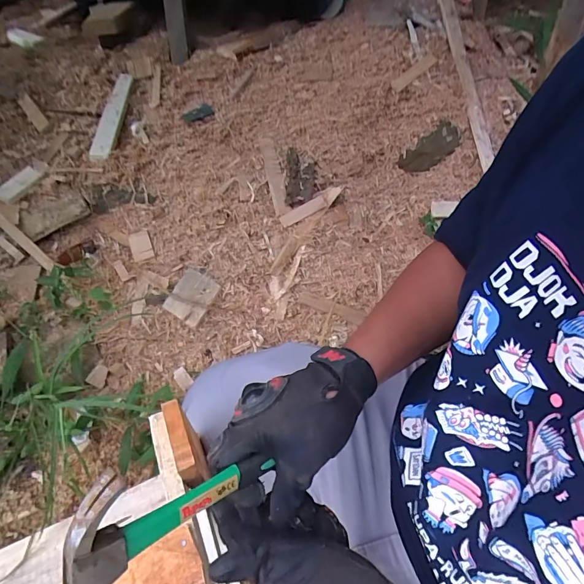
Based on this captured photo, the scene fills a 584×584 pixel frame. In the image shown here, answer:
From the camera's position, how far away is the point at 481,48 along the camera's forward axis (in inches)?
40.94

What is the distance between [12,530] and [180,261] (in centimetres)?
59.0

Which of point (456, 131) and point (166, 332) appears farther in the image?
point (456, 131)

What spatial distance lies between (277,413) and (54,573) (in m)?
0.503

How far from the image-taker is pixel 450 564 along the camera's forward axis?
291mm

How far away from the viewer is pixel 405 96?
3.019 ft

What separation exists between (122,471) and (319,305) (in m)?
0.513

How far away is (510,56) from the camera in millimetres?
1195

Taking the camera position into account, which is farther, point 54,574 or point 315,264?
point 315,264

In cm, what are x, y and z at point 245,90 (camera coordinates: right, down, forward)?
(-11.6, -49.7, 95.5)

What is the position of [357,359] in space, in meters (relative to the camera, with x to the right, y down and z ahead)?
(0.058, 0.060, 0.341)

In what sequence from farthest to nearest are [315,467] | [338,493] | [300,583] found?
[338,493]
[315,467]
[300,583]

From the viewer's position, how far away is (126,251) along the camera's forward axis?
0.924 metres

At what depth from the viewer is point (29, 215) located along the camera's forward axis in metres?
0.918

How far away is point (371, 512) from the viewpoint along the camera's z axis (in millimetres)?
420

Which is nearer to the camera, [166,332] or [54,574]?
[54,574]

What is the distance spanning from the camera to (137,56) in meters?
1.094

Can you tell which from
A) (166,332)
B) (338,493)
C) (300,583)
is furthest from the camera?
(166,332)

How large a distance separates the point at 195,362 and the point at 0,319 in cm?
40.3

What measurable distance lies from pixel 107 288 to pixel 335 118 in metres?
0.668

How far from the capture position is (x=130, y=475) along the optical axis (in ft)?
2.424

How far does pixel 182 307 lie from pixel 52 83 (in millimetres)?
785

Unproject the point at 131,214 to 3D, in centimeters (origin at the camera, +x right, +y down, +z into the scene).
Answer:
(-39.1, -18.9, 94.3)
